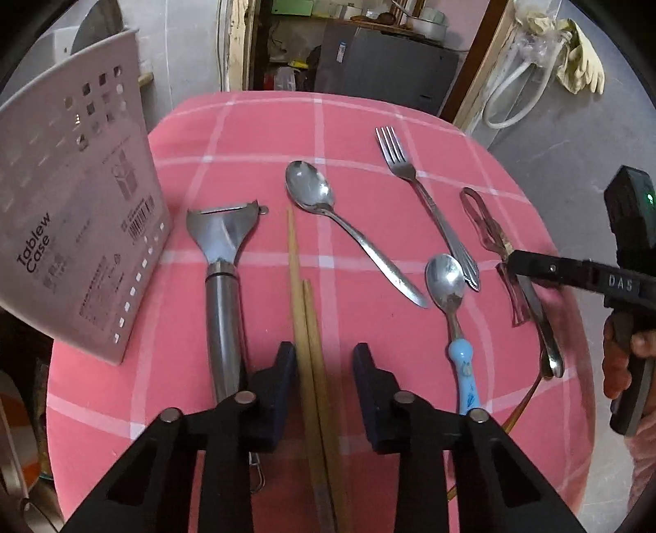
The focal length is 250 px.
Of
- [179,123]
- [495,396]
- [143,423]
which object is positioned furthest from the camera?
[179,123]

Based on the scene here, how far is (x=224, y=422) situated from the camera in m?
0.064

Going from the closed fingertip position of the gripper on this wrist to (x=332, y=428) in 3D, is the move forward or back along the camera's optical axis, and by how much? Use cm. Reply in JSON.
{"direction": "back", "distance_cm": 2.5}

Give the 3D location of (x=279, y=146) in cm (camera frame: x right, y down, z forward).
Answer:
(-4.1, -12.8, 20.4)

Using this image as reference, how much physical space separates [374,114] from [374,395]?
296mm

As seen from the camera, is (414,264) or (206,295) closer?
(206,295)

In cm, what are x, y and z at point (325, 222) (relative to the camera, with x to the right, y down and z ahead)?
(0.1, -4.5, 17.4)

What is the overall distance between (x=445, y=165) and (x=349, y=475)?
0.287m

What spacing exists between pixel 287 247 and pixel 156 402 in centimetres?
12.1

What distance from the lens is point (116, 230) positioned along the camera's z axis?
9.0cm

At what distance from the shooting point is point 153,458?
0.156 ft

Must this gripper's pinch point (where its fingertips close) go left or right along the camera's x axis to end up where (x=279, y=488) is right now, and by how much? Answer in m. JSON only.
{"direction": "left", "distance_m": 0.021}

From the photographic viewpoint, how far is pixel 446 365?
13.2 cm

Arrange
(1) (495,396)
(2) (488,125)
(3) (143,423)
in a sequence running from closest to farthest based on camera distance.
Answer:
(3) (143,423) → (1) (495,396) → (2) (488,125)

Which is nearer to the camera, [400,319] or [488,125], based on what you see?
[400,319]

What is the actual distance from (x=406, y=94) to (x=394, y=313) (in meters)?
1.126

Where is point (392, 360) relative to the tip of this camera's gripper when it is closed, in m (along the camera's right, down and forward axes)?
(0.038, 0.006, 0.000)

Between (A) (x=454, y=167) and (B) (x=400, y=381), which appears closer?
(B) (x=400, y=381)

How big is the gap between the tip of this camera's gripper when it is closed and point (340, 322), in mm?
19

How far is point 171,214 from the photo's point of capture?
0.156 m

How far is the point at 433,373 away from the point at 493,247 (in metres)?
0.132

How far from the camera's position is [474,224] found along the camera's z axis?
0.646 ft

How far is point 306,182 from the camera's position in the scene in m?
0.170

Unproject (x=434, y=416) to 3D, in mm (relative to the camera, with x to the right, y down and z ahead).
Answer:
(36, 42, 68)

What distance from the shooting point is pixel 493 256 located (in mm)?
180

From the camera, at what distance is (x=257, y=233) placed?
0.523ft

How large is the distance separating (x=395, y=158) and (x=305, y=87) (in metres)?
1.489
